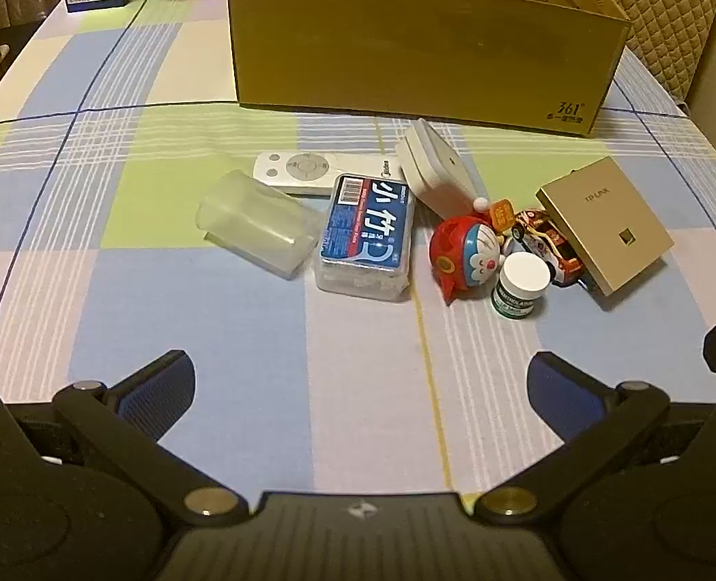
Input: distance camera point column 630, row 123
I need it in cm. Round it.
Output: 46 cm
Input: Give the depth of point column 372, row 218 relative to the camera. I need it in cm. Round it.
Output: 32 cm
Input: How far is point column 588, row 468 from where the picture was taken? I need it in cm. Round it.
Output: 7 cm
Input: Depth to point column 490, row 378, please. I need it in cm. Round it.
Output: 29 cm
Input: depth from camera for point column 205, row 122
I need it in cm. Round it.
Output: 42 cm
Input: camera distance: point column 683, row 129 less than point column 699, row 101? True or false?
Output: true
